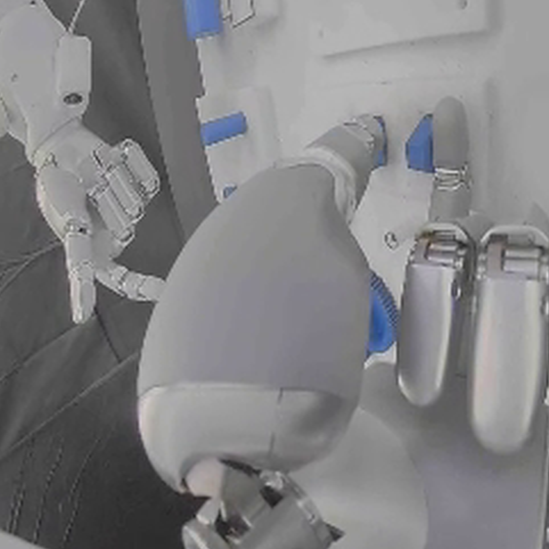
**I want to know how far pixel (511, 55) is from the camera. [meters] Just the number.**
0.083

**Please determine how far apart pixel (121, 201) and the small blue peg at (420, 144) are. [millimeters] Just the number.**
267

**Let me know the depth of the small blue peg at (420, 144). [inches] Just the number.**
4.5

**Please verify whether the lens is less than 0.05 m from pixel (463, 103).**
no

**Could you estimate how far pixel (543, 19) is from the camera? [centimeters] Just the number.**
6.6

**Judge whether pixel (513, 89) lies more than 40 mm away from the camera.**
yes

